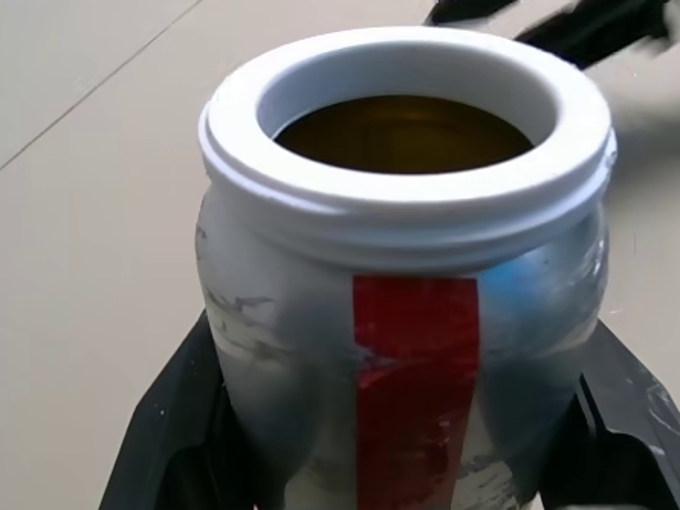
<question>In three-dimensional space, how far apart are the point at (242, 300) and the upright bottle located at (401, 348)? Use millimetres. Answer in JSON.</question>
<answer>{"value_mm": 20}</answer>
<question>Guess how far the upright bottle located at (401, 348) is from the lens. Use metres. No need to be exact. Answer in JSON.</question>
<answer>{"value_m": 0.06}</answer>
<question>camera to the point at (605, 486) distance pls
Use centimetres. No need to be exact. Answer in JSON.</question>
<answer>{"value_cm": 8}</answer>
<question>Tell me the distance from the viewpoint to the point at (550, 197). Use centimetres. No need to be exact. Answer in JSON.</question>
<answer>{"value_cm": 6}</answer>
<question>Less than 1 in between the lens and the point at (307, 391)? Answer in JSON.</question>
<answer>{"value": false}</answer>
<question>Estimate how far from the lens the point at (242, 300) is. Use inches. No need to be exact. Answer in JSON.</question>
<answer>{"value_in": 3}</answer>
